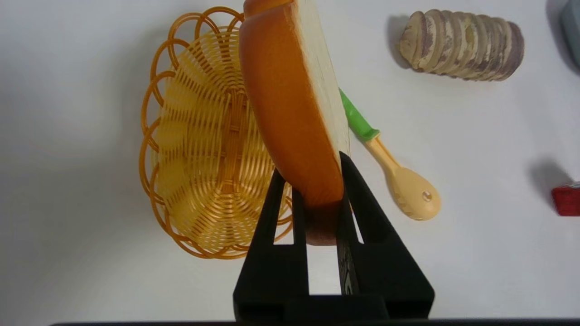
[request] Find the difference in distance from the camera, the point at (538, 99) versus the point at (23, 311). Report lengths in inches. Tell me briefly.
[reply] 6.9 in behind.
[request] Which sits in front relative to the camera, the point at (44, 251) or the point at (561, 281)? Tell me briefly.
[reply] The point at (44, 251), it seems.
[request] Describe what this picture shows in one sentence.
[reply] A black gripper holds what looks like a thick slice of bread over a white surface, with a yellow woven basket, a spoon-like utensil with a green part and a sliced brownish object nearby.
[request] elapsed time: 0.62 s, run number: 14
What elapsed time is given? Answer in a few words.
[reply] 0.62 s
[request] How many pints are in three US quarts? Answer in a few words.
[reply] Six pints
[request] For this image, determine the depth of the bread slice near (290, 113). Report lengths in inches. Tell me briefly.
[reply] The depth is 3.5 in.
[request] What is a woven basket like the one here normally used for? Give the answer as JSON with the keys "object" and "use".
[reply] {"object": "woven basket", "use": "holding or serving food such as bread or fruit"}
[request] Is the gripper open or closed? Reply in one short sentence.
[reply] The gripper is closed around an object.
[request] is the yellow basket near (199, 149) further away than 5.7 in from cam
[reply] Yes
